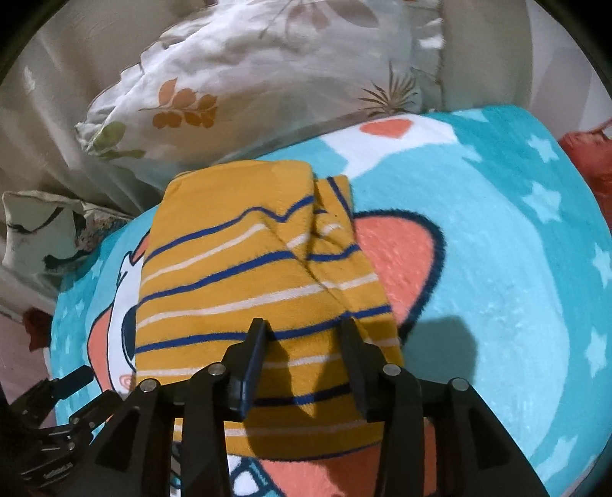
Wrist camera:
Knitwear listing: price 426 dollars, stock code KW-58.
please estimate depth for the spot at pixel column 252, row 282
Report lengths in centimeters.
around 14 cm
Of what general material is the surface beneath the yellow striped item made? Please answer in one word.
Fabric
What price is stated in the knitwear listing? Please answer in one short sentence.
The stated price is 426 dollars.
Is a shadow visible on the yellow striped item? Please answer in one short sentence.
Yes, a dark shadow falls across the lower part of the yellow striped item.
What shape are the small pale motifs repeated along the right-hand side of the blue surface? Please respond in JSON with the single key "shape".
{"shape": "star"}
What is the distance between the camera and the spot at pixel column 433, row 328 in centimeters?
around 14 cm
